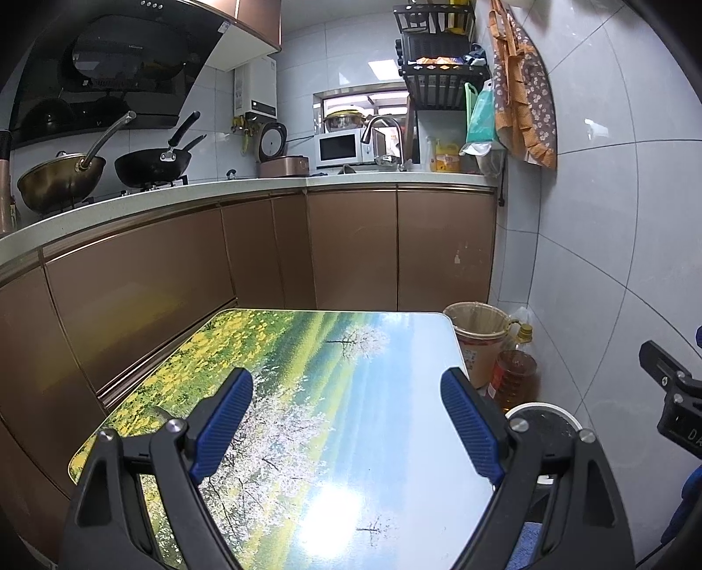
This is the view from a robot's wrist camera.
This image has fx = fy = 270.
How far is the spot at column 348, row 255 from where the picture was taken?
1312 millimetres
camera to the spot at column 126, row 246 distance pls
444 millimetres
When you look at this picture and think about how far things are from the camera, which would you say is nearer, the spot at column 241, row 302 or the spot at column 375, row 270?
the spot at column 241, row 302
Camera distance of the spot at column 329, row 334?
542 millimetres
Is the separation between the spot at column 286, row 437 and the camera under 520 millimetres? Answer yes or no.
yes
